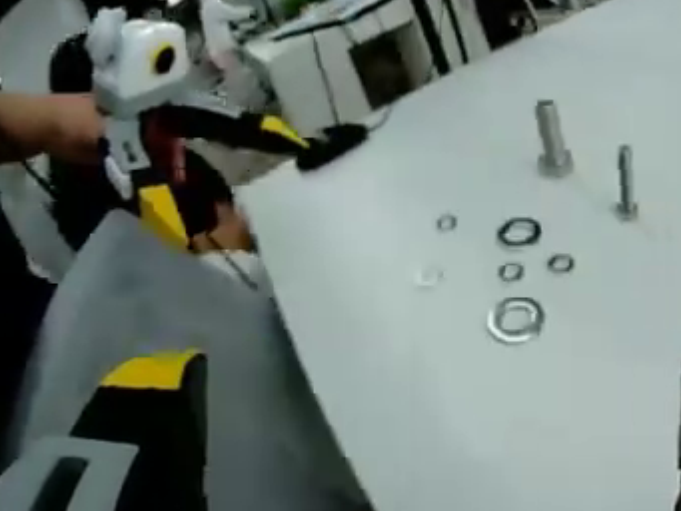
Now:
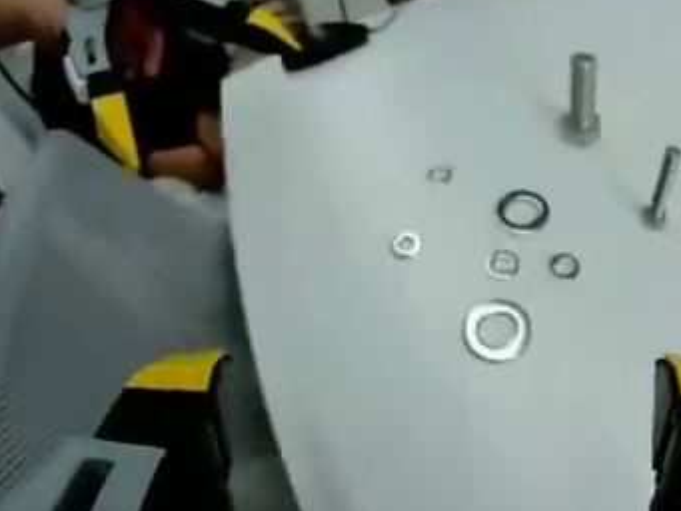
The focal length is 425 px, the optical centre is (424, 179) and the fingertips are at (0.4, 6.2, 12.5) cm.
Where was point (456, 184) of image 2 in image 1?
[460, 227]
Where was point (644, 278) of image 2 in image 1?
[630, 262]
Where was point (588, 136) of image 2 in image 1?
[563, 170]
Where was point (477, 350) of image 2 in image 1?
[500, 337]
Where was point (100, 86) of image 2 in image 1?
[143, 180]
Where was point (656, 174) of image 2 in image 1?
[617, 172]
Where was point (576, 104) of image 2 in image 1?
[548, 145]
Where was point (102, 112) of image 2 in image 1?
[150, 199]
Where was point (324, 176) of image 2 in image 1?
[346, 242]
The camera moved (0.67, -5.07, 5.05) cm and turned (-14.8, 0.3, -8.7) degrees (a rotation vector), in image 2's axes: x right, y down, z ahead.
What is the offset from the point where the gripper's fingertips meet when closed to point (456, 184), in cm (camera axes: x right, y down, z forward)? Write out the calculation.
Match in image 1: (460, 227)
Lens distortion: small
With the camera's turn undone = (460, 227) rotated by (14.8, -0.3, 8.7) degrees = (459, 122)
Parallax in y = 122 - 184 = -62 px
Pixels from centre = 122 - 179 = -57 px
Depth = (focal length × move down - pixels from centre × move ahead) / parallax = (425 × (-5.07) - (-57) × 5.05) / (-62) = (-2154.75 - (-287.85)) / (-62) = -1866.9 / (-62) = 30.1 cm
Right of the camera = (x - centre x) × depth / focal length = (456 - 424) × 30.1 / 425 = 2.3 cm
Down from the camera = (y - centre y) × depth / focal length = (184 - 179) × 30.1 / 425 = 0.4 cm
Offset = (right, down, depth) - fingertips = (2.3, 0.4, 30.1) - (0.4, 6.2, 12.5) = (1.9, -5.8, 17.6) cm
Between the fingers? no
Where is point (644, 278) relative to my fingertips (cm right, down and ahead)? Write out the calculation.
Match in image 1: (630, 262)
Lens distortion: large, but it has little effect on this depth
With the camera's turn undone = (630, 262) rotated by (14.8, -0.3, 8.7) degrees = (616, 181)
Parallax in y = 181 - 278 = -97 px
Pixels from centre = 181 - 179 = 2 px
Depth = (focal length × move down - pixels from centre × move ahead) / parallax = (425 × (-5.07) - 2 × 5.05) / (-97) = (-2154.75 - 10.1) / (-97) = -2164.85 / (-97) = 22.3 cm
Right of the camera ≈ 13.0 cm
Down from the camera ≈ 5.9 cm
Offset = (right, down, depth) - fingertips = (13.0, 5.9, 22.3) - (0.4, 6.2, 12.5) = (12.6, -0.3, 9.8) cm
Between the fingers? no
